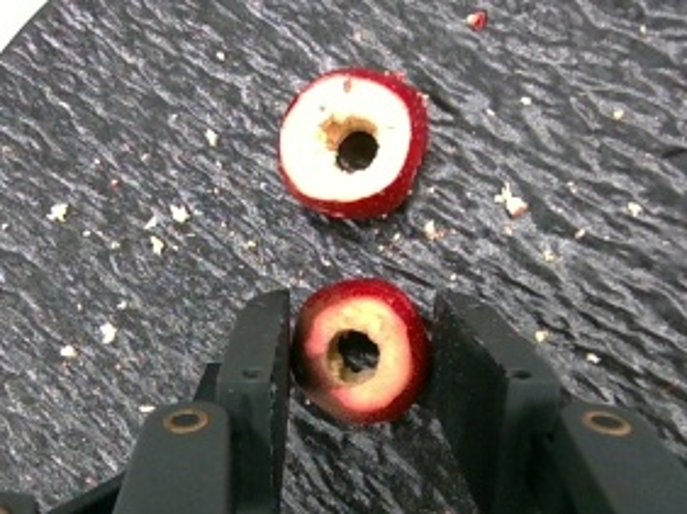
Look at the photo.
Please work out how wide the cored red fruit located at [361, 339] is. Measure in cm. Number only. 2.2
Where along the depth axis is the cored red fruit located at [361, 339], counting from the camera in cm? Number only. 9.1
